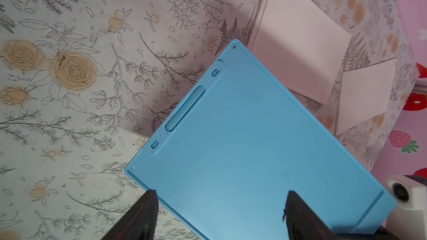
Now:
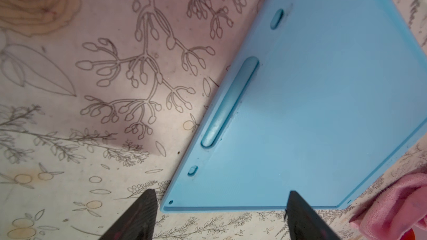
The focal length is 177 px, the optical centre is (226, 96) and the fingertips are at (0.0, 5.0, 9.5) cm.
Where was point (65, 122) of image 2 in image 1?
[79, 124]
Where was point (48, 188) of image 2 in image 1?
[61, 161]
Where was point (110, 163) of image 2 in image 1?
[94, 148]
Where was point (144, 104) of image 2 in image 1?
[115, 117]
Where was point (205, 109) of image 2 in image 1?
[144, 120]
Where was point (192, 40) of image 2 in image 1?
[136, 90]
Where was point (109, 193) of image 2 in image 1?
[91, 168]
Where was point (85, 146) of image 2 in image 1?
[85, 137]
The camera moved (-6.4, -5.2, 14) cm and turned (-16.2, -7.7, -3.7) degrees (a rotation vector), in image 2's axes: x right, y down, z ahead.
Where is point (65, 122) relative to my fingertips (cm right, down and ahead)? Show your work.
Match in image 1: (79, 124)
Lens distortion: small
With the camera's turn undone = (79, 124) rotated by (16.2, 7.7, 3.7) degrees = (115, 65)
Shift in y = 65 - 122 = -57 px
Pixels from centre = 65 - 96 = -31 px
Depth = (focal length * move down - pixels from centre * move ahead) / shift = (177 * (-5.2) - (-31) * 14) / (-57) = (-920.4 - (-434)) / (-57) = -486.4 / (-57) = 8.5 cm
Right of the camera = (x - centre x) * depth / focal length = (65 - 226) * 8.5 / 177 = -7.7 cm
Down from the camera = (y - centre y) * depth / focal length = (122 - 96) * 8.5 / 177 = 1.2 cm
Offset = (right, down, depth) - fingertips = (-7.7, 1.2, 8.5) - (0.0, 5.0, 9.5) = (-7.7, -3.8, -1.0) cm
Between the fingers? no
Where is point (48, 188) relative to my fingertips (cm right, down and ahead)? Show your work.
Match in image 1: (61, 161)
Lens distortion: small
With the camera's turn undone = (61, 161) rotated by (16.2, 7.7, 3.7) degrees = (105, 96)
Shift in y = 96 - 188 = -92 px
Pixels from centre = 96 - 96 = 0 px
Depth = (focal length * move down - pixels from centre * move ahead) / shift = (177 * (-5.2) - 0 * 14) / (-92) = (-920.4 - 0) / (-92) = -920.4 / (-92) = 10.0 cm
Right of the camera: about -10.1 cm
Down from the camera: about 4.9 cm
Offset = (right, down, depth) - fingertips = (-10.1, 4.9, 10.0) - (0.0, 5.0, 9.5) = (-10.1, -0.1, 0.5) cm
Between the fingers? no
